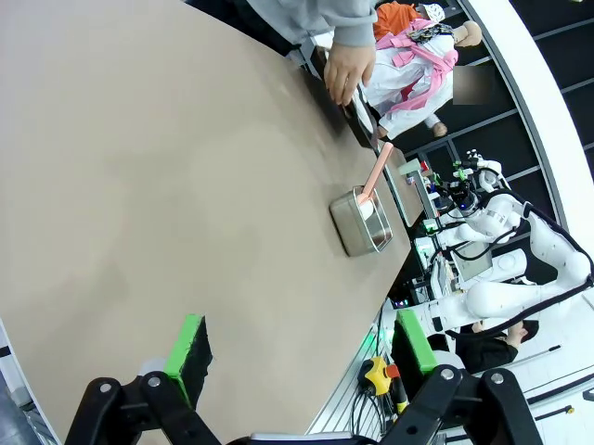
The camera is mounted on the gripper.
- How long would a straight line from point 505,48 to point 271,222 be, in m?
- 4.880 m
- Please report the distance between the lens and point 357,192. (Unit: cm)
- 64.9 cm
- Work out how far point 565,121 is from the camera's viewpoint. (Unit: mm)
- 3287 mm
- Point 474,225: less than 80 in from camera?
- yep
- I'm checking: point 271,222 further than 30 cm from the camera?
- yep
